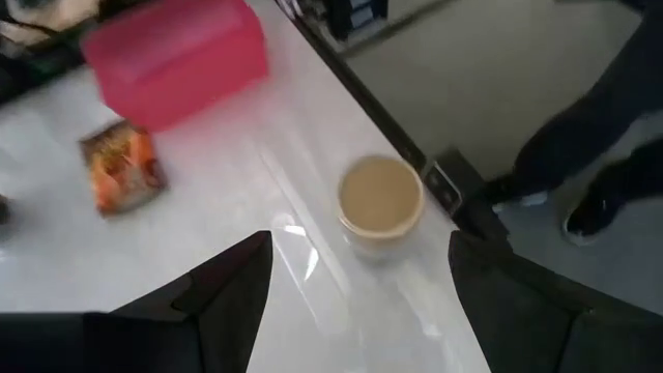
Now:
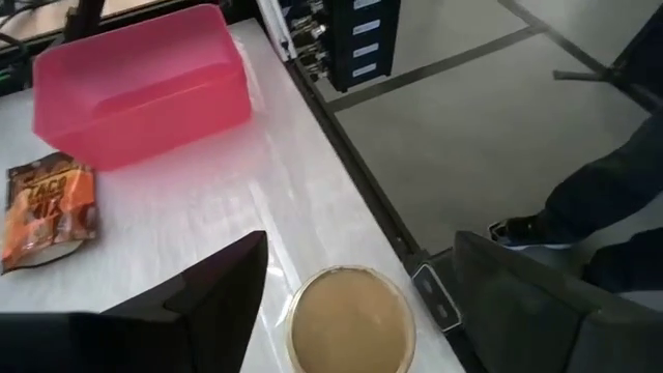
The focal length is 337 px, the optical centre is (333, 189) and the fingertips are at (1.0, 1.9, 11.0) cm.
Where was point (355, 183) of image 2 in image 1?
[365, 111]
